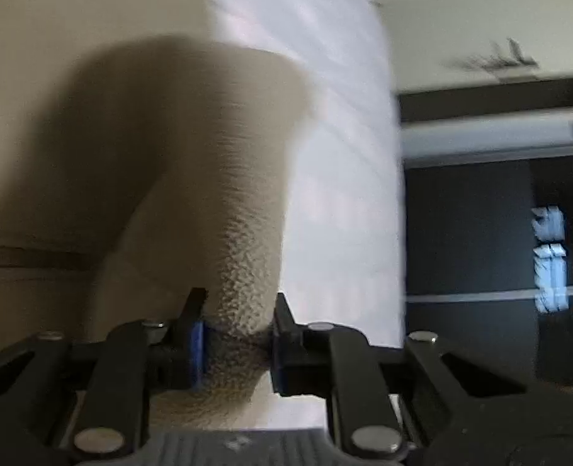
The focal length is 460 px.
- How far apart, point to point, are the surface at (526, 70) and the surface at (318, 387), in metres?
- 2.37m.
- Is the surface at (318, 387) less than 0.21m from the camera? Reply YES or NO.
- YES.
- Estimate the distance that separates the surface at (536, 18) and the surface at (86, 216). [metres]
- 2.43m.
- If I'm looking through this camera, how far away is the surface at (441, 21), in metres?
- 2.15m.
